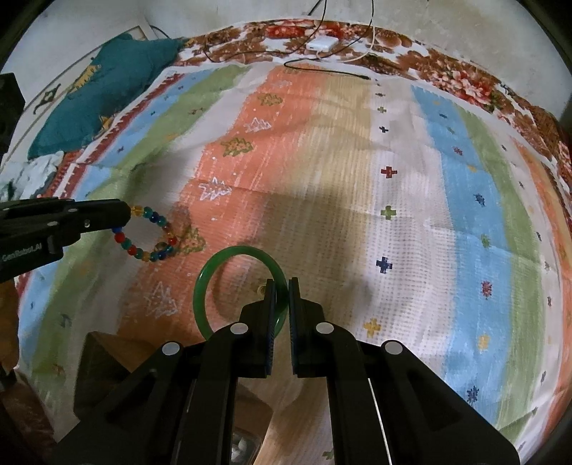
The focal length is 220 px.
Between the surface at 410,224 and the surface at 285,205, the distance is 0.131 m.
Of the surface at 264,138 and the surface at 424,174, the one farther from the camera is the surface at 264,138.
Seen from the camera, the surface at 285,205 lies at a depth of 0.222 m.
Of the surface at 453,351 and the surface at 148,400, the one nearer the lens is the surface at 148,400.
